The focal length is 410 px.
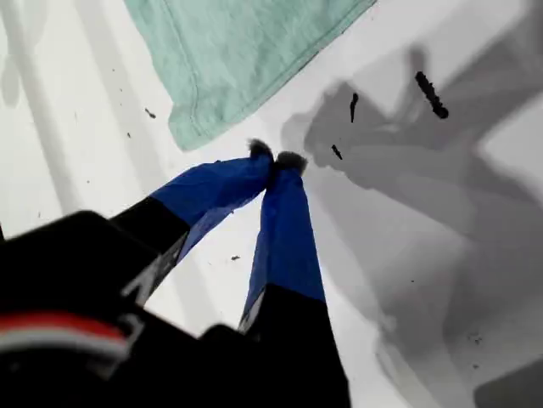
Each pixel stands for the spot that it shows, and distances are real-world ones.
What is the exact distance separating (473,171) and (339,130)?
0.170ft

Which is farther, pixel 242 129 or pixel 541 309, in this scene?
pixel 242 129

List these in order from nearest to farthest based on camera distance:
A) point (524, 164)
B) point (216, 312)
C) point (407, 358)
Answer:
point (524, 164) → point (407, 358) → point (216, 312)

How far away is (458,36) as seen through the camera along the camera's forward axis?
128mm

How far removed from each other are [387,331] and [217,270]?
0.111 metres

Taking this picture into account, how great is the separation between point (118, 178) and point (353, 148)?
0.201 metres

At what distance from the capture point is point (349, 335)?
193 mm

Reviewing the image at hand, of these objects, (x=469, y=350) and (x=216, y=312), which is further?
(x=216, y=312)

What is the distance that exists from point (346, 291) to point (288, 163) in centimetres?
6.3

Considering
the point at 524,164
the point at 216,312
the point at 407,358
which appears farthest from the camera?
the point at 216,312

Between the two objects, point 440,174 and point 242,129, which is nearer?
point 440,174

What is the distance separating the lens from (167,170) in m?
0.257

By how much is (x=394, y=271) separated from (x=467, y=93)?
0.072m

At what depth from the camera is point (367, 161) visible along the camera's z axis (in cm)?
16.1

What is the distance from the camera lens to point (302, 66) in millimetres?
169

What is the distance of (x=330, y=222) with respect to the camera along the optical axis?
0.182 m

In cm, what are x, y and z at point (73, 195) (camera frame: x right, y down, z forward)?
(-17.5, -0.8, 37.6)

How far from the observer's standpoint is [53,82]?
332mm

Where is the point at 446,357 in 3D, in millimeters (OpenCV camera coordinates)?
(69, 59, 162)

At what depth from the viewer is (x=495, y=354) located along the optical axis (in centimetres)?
14.9

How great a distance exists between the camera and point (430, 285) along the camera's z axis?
158 millimetres

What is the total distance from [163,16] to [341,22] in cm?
10.7

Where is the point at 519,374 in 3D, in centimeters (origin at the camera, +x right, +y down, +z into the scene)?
(8.6, 5.9, 14.5)
